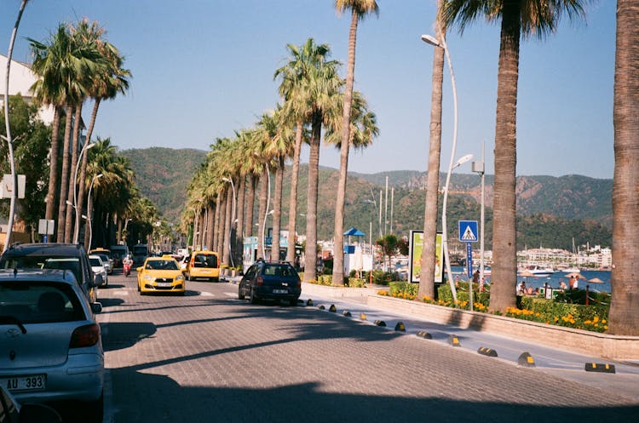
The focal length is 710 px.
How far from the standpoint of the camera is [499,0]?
20844 mm

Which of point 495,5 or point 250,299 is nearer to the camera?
point 495,5

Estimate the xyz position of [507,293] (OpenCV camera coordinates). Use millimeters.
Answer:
(5414, 2357, 20438)

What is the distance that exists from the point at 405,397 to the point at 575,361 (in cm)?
703

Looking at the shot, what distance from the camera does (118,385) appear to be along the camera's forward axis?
973 cm

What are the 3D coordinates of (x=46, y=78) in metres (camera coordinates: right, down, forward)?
(-16.46, -8.01, 42.75)

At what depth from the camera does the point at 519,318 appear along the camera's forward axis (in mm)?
19594

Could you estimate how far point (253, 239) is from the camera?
75562 mm

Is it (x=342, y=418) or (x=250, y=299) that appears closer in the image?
(x=342, y=418)

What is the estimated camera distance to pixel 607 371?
13.4 m

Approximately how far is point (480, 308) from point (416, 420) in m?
15.7

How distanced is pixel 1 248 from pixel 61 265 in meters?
46.1

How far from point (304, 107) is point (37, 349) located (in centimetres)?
3411

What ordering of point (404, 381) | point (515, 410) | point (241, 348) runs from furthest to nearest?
point (241, 348) > point (404, 381) > point (515, 410)

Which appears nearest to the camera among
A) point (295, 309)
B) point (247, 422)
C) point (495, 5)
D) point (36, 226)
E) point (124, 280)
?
point (247, 422)

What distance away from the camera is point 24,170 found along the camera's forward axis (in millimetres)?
58531

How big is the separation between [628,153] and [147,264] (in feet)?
66.0

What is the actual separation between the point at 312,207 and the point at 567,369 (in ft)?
90.6

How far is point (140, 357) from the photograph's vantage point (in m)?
12.2

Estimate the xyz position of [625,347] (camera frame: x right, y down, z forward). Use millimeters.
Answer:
(6586, 2931, 15250)

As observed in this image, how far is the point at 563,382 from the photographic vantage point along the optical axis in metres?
11.6

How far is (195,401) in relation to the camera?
28.3ft

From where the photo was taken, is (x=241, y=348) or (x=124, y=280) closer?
(x=241, y=348)
